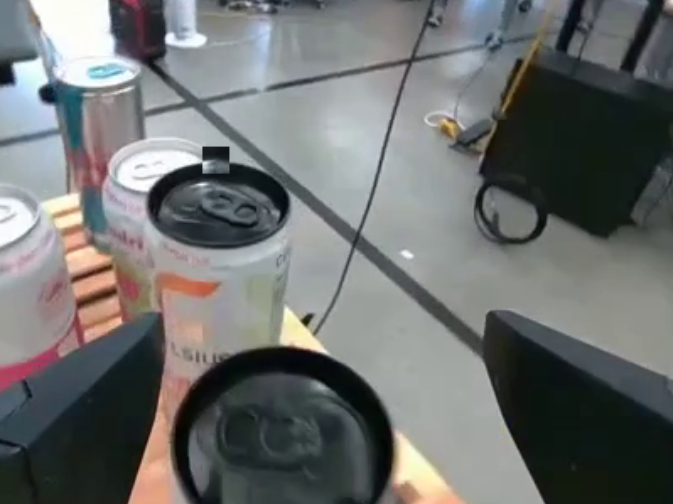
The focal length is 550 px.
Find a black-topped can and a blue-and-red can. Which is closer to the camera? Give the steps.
Black-topped can: pixel (280, 427), depth ≈ 13.4 cm
Blue-and-red can: pixel (98, 81), depth ≈ 33.8 cm
Depths: 13.4 < 33.8
Closer: black-topped can
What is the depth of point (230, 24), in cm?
397.0
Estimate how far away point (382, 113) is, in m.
2.96
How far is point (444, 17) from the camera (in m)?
4.42
